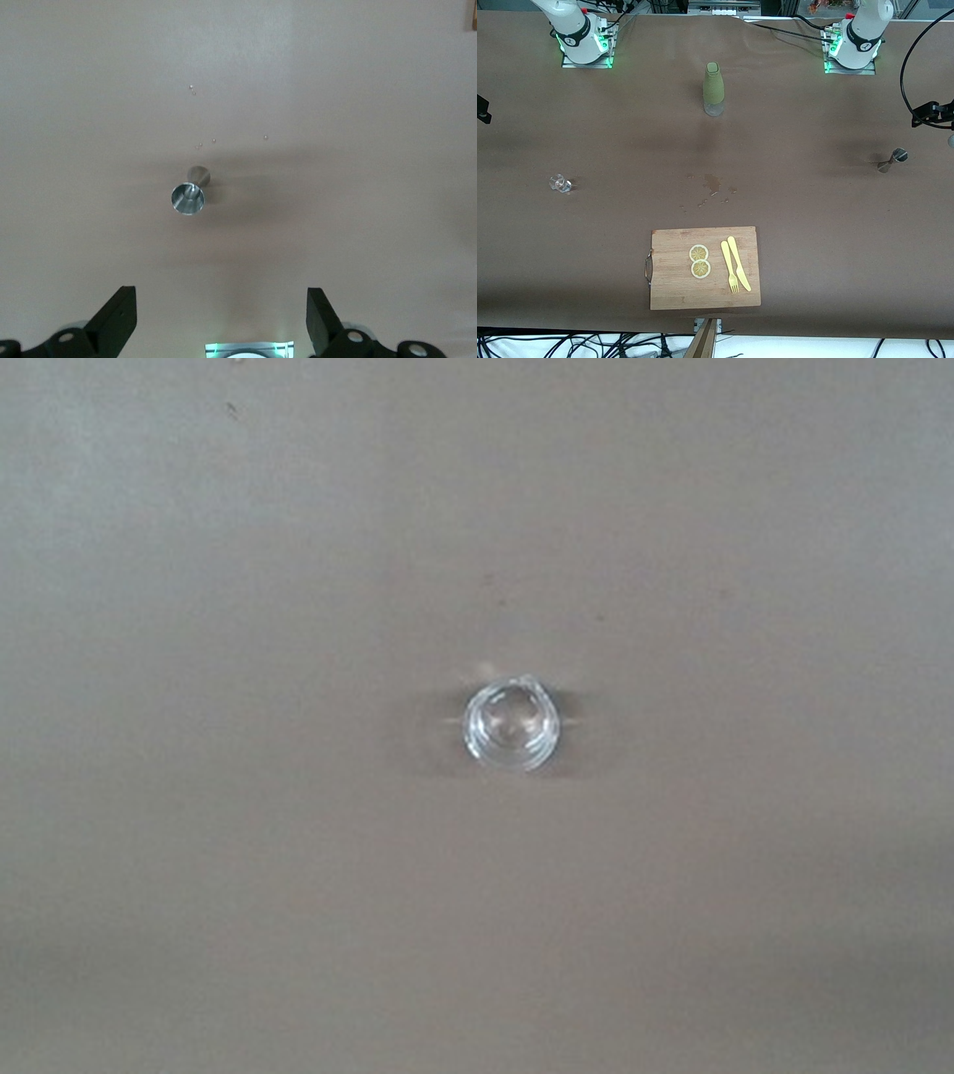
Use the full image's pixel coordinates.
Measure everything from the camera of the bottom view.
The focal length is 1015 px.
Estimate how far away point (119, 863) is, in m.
0.586
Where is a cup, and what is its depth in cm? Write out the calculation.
Pixel: (510, 725)
Opposite edges: (463, 723), (560, 723)
Span in pixels = 560 - 463 = 97 px
Actual span: about 5.4 cm
Distance = focal length * actual span / span in pixels = 1015 * 5.4 / 97 = 56.5 cm
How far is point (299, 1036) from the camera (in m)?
0.601
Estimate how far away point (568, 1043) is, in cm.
60.1
